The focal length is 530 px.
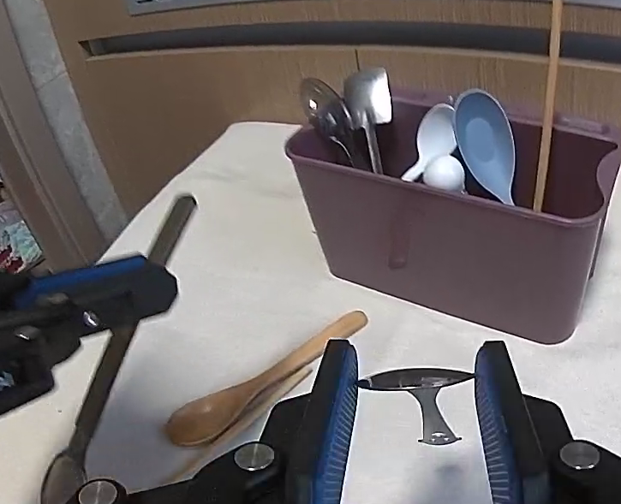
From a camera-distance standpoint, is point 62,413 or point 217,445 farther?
point 62,413

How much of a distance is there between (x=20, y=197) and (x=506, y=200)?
2.555 ft

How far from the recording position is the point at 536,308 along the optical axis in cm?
27.1

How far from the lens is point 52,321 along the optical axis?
0.147 metres

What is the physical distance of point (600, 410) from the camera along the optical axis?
24.4 cm

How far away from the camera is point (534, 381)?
0.271 metres

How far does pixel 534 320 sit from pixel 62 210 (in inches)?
28.24

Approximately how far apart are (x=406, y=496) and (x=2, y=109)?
27.90 inches

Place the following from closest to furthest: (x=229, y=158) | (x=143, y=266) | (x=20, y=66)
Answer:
(x=143, y=266)
(x=229, y=158)
(x=20, y=66)

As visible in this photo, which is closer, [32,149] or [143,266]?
[143,266]

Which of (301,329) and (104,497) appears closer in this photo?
(104,497)

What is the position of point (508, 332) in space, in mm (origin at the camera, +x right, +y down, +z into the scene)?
(117, 50, 299)

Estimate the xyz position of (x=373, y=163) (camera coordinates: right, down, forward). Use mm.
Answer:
(41, -57, 338)

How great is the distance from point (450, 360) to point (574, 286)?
0.283 feet

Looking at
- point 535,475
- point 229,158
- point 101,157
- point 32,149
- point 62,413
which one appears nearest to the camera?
point 535,475

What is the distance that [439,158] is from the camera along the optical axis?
0.258m

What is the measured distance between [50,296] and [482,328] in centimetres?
24.3

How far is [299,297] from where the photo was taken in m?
0.365

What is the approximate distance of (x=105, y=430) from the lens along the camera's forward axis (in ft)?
1.030

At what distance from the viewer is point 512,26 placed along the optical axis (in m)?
0.374

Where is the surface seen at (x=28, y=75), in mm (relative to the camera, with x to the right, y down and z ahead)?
(-418, -239, 653)

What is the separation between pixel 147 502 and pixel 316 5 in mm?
457

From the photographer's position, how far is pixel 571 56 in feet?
1.200
